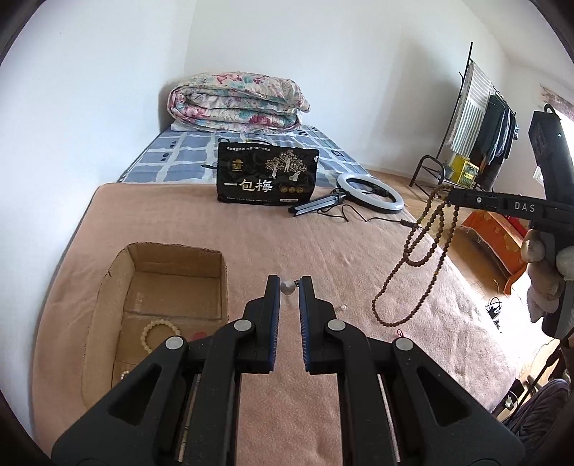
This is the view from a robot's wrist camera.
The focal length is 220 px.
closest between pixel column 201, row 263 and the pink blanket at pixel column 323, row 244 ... pixel column 201, row 263
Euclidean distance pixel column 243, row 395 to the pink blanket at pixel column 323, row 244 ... 13.6 in
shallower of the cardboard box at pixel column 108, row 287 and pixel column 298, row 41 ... the cardboard box at pixel column 108, row 287
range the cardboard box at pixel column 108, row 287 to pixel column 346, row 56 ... 74.3 in
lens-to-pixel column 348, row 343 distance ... 2.7 in
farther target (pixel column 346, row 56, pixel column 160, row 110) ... pixel column 346, row 56
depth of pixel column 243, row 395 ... 8.3 in
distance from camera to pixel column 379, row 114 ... 65.4 in
